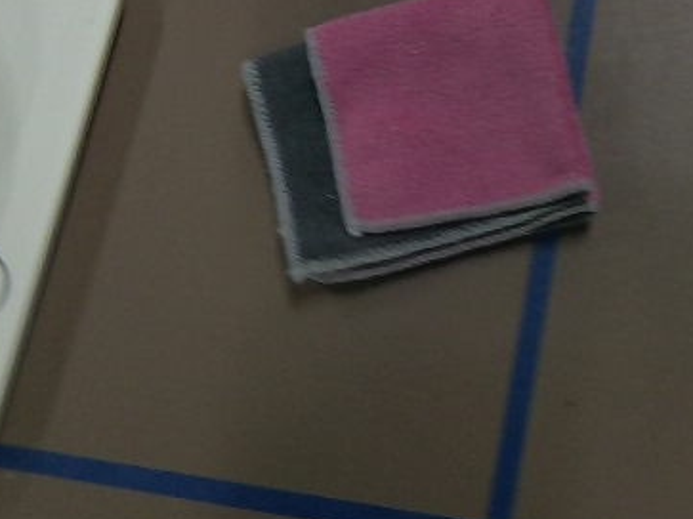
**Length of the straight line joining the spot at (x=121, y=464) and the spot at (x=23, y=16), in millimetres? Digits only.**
215

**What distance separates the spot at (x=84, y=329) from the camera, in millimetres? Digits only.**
403

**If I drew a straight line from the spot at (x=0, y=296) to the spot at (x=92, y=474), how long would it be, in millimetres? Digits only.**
90

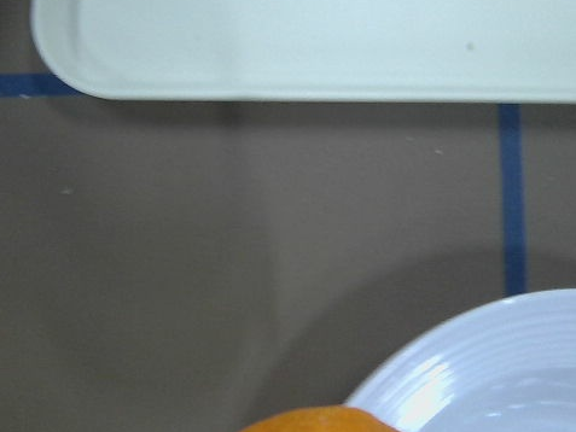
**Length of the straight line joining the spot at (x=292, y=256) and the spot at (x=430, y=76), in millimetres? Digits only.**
95

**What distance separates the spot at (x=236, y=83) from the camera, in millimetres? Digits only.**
231

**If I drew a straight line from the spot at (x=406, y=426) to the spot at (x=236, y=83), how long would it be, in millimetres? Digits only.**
149

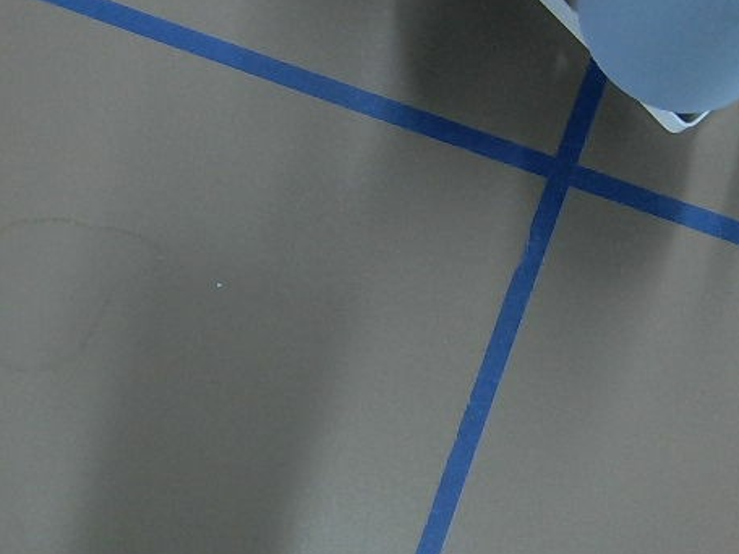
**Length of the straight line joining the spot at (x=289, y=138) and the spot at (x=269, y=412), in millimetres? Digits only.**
121

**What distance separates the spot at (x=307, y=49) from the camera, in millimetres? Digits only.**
327

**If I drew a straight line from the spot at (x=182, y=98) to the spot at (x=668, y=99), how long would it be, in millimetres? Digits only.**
200

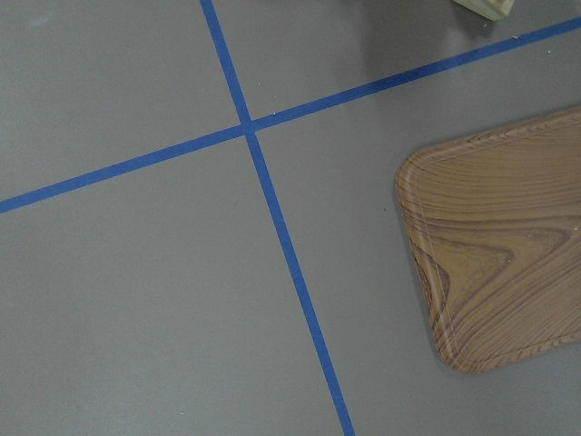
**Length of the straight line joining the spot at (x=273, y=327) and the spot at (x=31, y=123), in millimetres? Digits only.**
287

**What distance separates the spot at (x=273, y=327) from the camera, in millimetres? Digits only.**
401

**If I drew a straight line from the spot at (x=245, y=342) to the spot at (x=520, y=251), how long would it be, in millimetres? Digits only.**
276

